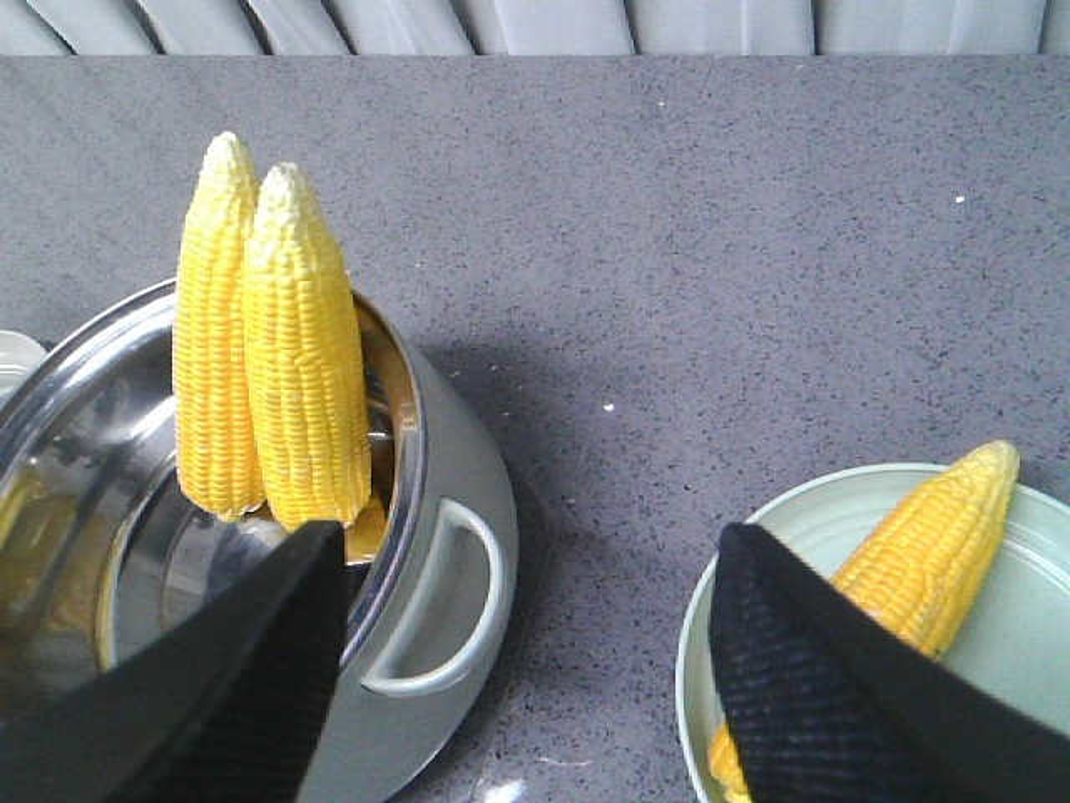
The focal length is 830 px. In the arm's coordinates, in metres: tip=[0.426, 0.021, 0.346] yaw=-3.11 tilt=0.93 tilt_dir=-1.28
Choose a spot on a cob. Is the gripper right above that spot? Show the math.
Cob: at (915, 576)
Going straight down, the gripper lands at: (731, 763)
Offset right in the picture ≈ 0.081 m
Offset up in the picture ≈ 0.059 m
Picture right, in the arm's axes = (cos(yaw), sin(yaw)) = (cos(-3.11), sin(-3.11)) = (-1.000, -0.032)
Picture up, in the arm's axes = (-sin(yaw), cos(yaw)) = (0.032, -1.000)
Move = offset right · picture right + offset up · picture up = 0.081 · (-1.000, -0.032) + 0.059 · (0.032, -1.000) = (-0.079, -0.062) m
Target = tip + move = (0.426, 0.021) + (-0.079, -0.062) = (0.347, -0.041) m
Distance to move = √((-0.079)² + (-0.062)²) = 0.100 m
Lined up (within 0.02 m)? 0.100 ≥ 0.02, so no
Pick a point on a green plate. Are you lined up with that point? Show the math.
Green plate: at (1012, 644)
Going straight down, the gripper lands at: (731, 763)
Offset right in the picture ≈ 0.118 m
Offset up in the picture ≈ 0.042 m
Picture right, in the arm's axes = (cos(yaw), sin(yaw)) = (cos(-3.11), sin(-3.11)) = (-1.000, -0.032)
Picture up, in the arm's axes = (-sin(yaw), cos(yaw)) = (0.032, -1.000)
Move = offset right · picture right + offset up · picture up = 0.118 · (-1.000, -0.032) + 0.042 · (0.032, -1.000) = (-0.117, -0.046) m
Target = tip + move = (0.426, 0.021) + (-0.117, -0.046) = (0.309, -0.025) m
Distance to move = √((-0.117)² + (-0.046)²) = 0.126 m
Lined up (within 0.02 m)? 0.126 ≥ 0.02, so no
